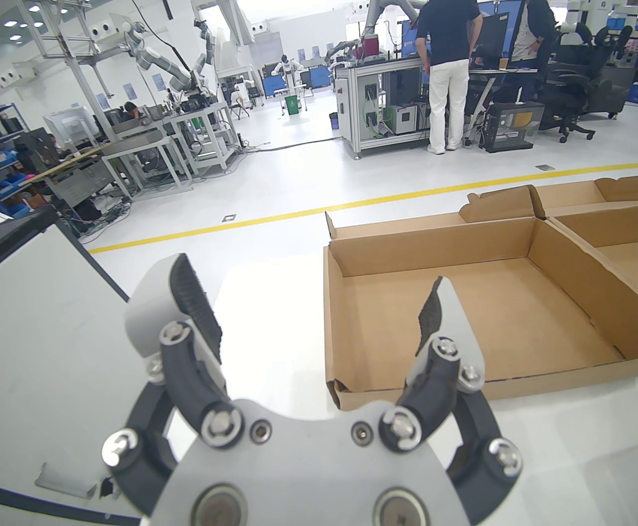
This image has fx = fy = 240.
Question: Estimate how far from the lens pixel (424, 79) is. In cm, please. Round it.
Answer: ~277 centimetres

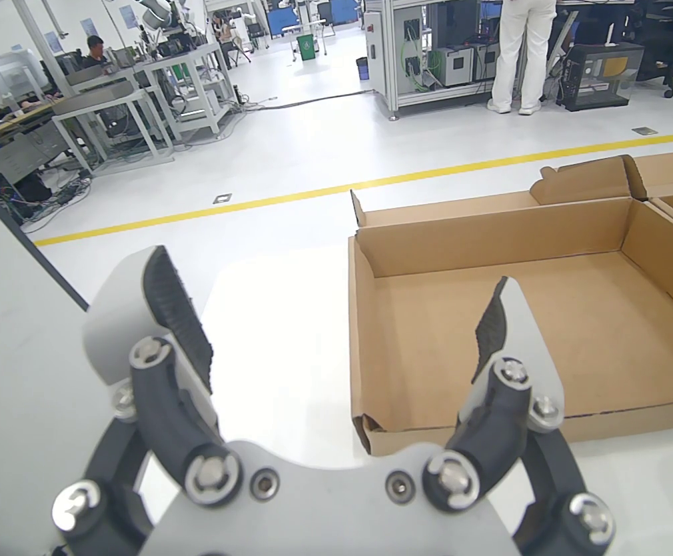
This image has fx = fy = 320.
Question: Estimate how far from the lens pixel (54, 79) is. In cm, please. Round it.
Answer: ~294 centimetres

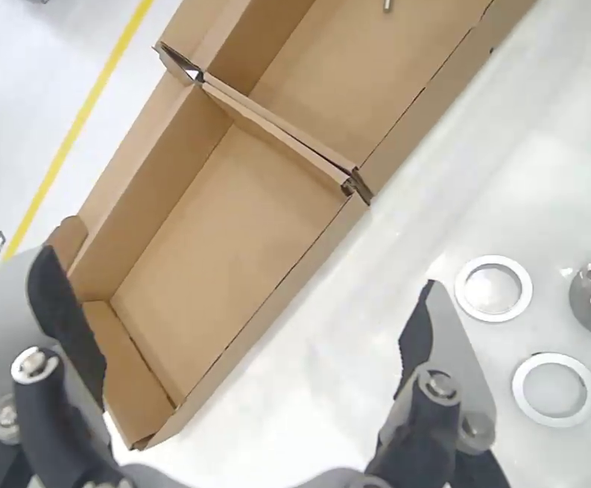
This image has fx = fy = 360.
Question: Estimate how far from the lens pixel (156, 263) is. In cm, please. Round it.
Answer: ~44 centimetres

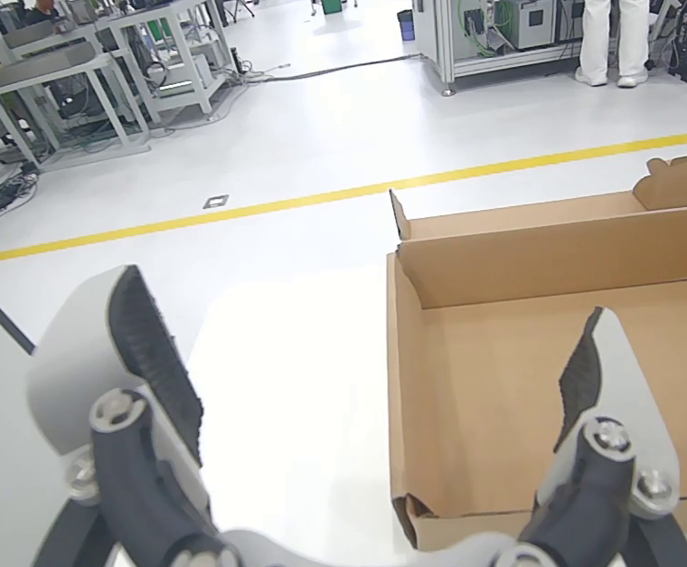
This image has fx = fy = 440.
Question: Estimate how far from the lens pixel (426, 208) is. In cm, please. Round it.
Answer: ~194 centimetres

